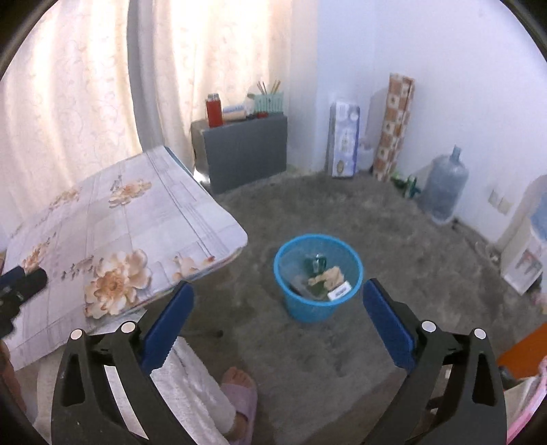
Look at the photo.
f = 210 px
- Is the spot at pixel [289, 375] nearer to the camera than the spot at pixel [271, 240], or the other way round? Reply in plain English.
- Of the spot at pixel [271, 240] and the spot at pixel [289, 375], nearest the camera position is the spot at pixel [289, 375].
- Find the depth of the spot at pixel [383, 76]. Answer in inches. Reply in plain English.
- The spot at pixel [383, 76] is at a depth of 42.8 inches.
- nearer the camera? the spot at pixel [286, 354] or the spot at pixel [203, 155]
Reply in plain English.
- Comparing the spot at pixel [286, 354] with the spot at pixel [203, 155], the nearer to the camera is the spot at pixel [286, 354].
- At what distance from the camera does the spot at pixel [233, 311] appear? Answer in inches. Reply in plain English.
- Judging by eye, the spot at pixel [233, 311] is 26.1 inches from the camera.
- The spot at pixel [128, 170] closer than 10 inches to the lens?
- No.
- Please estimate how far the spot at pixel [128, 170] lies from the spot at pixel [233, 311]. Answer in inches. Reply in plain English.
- The spot at pixel [128, 170] and the spot at pixel [233, 311] sit about 21.8 inches from each other.
